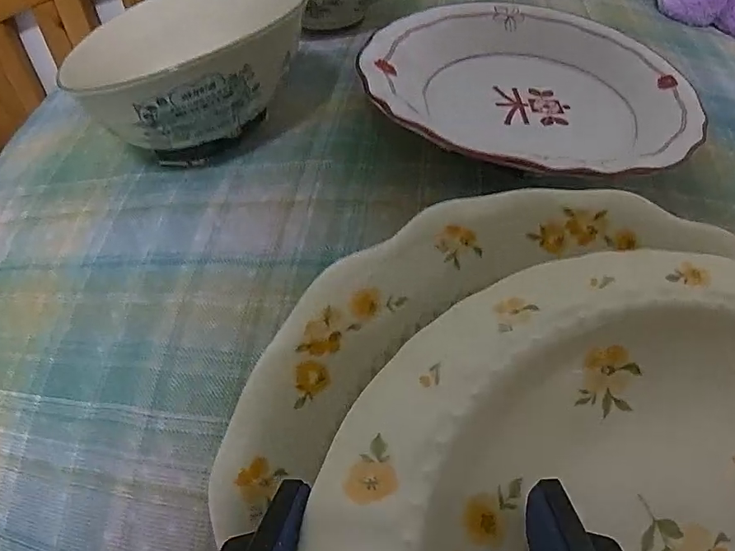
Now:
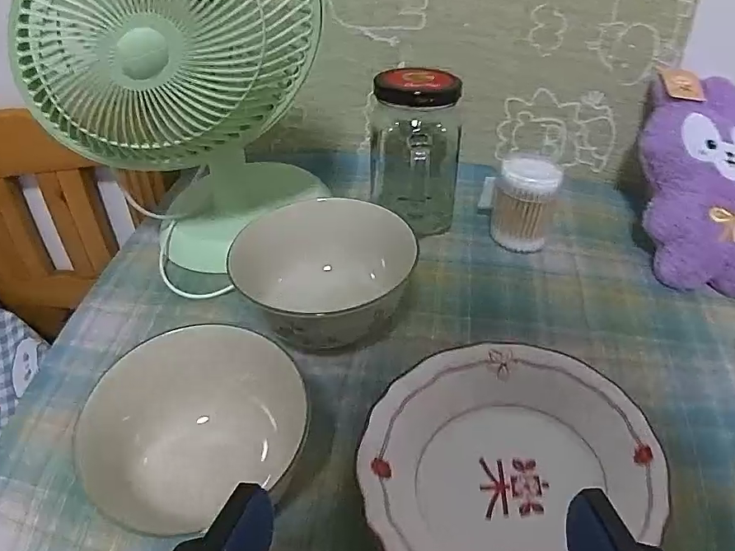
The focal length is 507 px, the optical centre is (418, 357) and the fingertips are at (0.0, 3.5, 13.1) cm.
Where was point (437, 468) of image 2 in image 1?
[447, 90]
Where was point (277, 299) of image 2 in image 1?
out of view
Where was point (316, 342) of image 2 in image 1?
[318, 6]
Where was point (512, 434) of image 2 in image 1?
[527, 72]
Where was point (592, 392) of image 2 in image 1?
[604, 40]
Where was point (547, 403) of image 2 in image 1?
[561, 54]
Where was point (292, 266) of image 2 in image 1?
out of view
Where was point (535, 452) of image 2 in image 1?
[551, 86]
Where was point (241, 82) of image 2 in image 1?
out of view
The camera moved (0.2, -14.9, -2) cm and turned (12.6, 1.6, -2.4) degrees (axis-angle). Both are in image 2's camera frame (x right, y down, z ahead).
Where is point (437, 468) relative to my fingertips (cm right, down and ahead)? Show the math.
In image 1: (447, 90)
Lens distortion: too large to triangulate
Depth ~ 28.8 cm
Right of the camera = (x - centre x) * depth / focal length = (437 - 418) * 28.8 / 507 = 1.1 cm
Down from the camera = (y - centre y) * depth / focal length = (468 - 357) * 28.8 / 507 = 6.3 cm
Offset = (right, down, depth) - fingertips = (1.1, 6.3, 28.8) - (0.0, 3.5, 13.1) = (1.1, 2.8, 15.7) cm
Between the fingers? no
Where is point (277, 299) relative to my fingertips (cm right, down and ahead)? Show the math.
In image 1: out of view, so can't triangulate
Depth ~ 34.0 cm
Right of the camera ~ -9.8 cm
Down from the camera ~ -4.0 cm
Offset = (right, down, depth) - fingertips = (-9.8, -4.0, 34.0) - (0.0, 3.5, 13.1) = (-9.8, -7.5, 20.9) cm
Between the fingers? no
